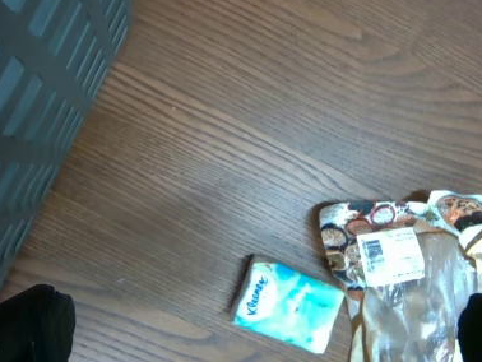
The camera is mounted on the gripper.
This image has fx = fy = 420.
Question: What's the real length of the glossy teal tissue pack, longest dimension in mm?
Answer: 75 mm.

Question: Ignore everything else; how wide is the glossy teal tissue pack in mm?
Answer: 52 mm.

